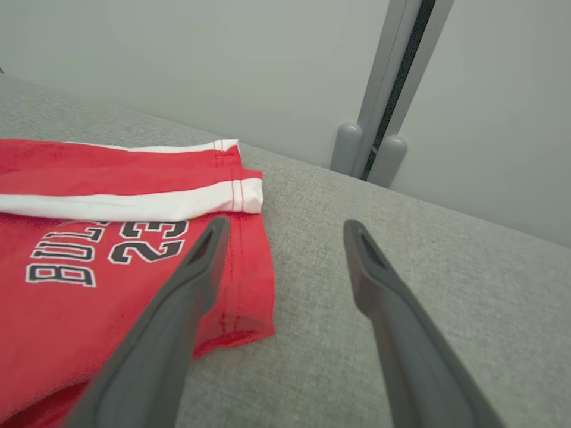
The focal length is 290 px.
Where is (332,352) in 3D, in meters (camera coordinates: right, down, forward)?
(0.021, 0.060, 0.127)

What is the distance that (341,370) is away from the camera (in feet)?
0.400

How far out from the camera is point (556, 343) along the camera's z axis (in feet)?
0.464

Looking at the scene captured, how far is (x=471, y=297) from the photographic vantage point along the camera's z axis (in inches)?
6.13

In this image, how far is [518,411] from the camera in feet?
0.388

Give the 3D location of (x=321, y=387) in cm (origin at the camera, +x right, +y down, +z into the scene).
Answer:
(1.4, 7.0, 11.7)

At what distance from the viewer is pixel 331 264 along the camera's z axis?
159 mm

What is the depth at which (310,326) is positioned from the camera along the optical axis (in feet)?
0.440

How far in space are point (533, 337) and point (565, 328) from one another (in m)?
0.024

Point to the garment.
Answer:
[59,250]

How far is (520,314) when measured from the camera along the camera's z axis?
151mm

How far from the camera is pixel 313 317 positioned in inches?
5.40

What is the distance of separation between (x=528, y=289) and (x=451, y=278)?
48 millimetres

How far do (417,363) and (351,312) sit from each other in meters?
0.080
